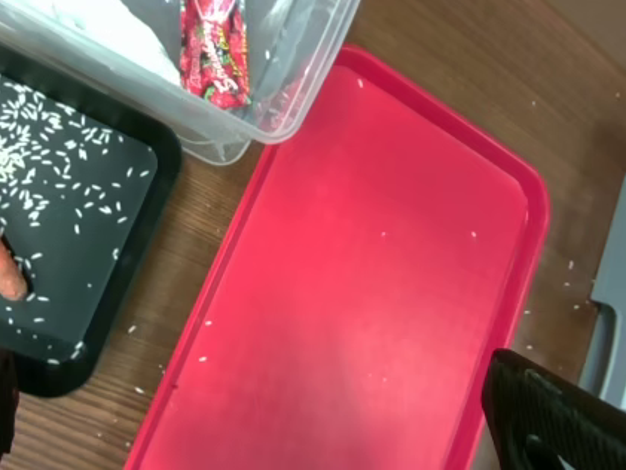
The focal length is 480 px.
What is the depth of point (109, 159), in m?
0.34
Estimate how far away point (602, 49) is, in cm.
53.3
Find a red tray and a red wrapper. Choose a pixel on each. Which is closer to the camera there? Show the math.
Red tray: at (357, 308), depth: about 41.2 cm
Red wrapper: at (214, 69), depth: about 35.8 cm
Comparison: 35.8 < 41.2
Closer to the camera: red wrapper
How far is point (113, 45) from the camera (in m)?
0.33
